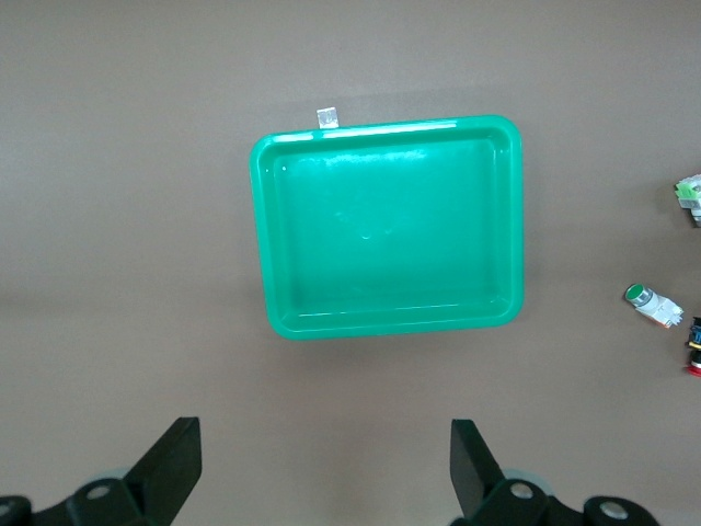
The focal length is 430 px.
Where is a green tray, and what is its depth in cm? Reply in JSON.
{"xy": [389, 225], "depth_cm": 55.7}
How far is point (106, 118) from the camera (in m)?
0.539
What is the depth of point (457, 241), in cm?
56.0
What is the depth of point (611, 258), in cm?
56.3
